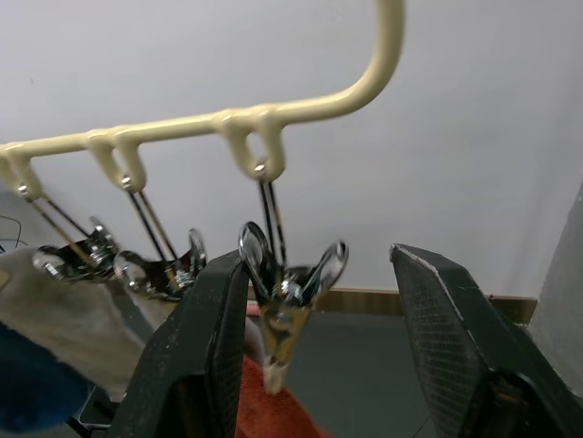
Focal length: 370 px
Q: Could you work out the distance between the point at (28, 256) and the point at (408, 285) in inches?
A: 8 inches
Q: Measure how far the point at (84, 264) and the point at (120, 145) are from each other. (Unit: inches)
A: 3 inches
Q: Along the viewing direction, how far away is the point at (421, 368) in inches?
A: 3 inches
Q: Tell me if the point at (84, 264) is nearer to the camera than 6 inches.
A: No
Q: How much extra depth does the point at (28, 256) have over the point at (408, 285) in inches?
A: 4 inches
Q: Based on this photo, what's the distance between the point at (447, 427) and the point at (524, 348) in inches?
A: 1 inch
